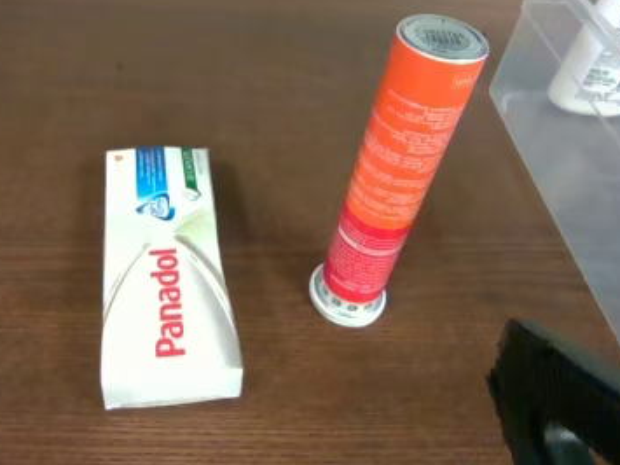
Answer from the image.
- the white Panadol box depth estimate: 211 mm
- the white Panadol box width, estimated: 48 mm
